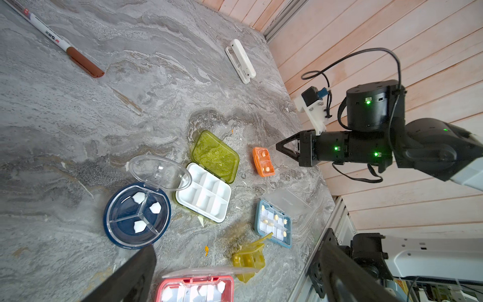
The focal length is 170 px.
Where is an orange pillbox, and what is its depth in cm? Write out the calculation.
Position in the image: (262, 160)
Opposite edges: (258, 147), (267, 176)
Size in the image = √((267 − 258)² + (176 − 147)²) = 30 px
Actual size ≈ 6.9 cm
Depth = focal length × actual size ÷ size in the image = 170 × 6.9 ÷ 30 = 39.1 cm
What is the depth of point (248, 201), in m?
0.356
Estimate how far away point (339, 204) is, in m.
0.675
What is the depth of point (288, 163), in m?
0.512
